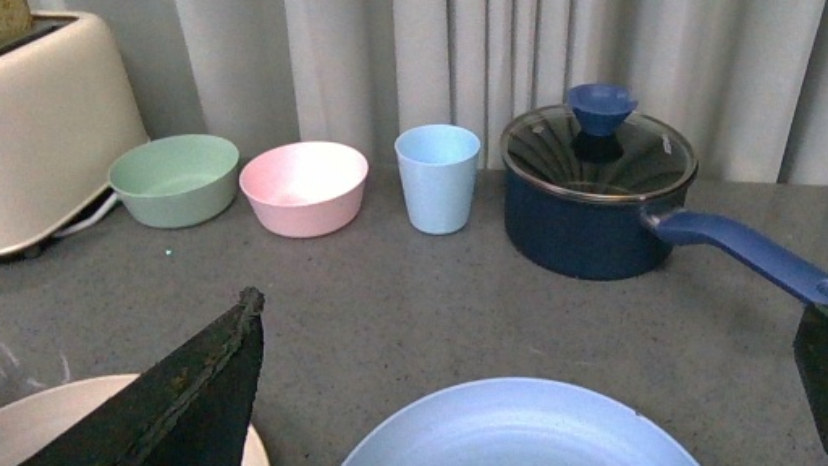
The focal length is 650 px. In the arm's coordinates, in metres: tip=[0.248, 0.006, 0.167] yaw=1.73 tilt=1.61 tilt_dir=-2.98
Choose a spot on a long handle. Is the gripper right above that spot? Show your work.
Long handle: at (681, 225)
Where the gripper would land: below the image
Error right in the image ~ 0.140 m
Error up in the image ~ 0.325 m
Image right, in the arm's axes = (cos(yaw), sin(yaw)) = (cos(1.73), sin(1.73)) = (-0.159, 0.987)
Image up, in the arm's axes = (-sin(yaw), cos(yaw)) = (-0.987, -0.159)
Move = error right * image right + error up * image up = 0.140 * (-0.159, 0.987) + 0.325 * (-0.987, -0.159) = (-0.343, 0.087) m
New position = tip + move = (0.248, 0.006) + (-0.343, 0.087) = (-0.095, 0.093) m
Distance to move = sqrt((-0.343)**2 + 0.087**2) = 0.354 m
Lined up (within 0.02 m)? 0.354 >= 0.02, so no
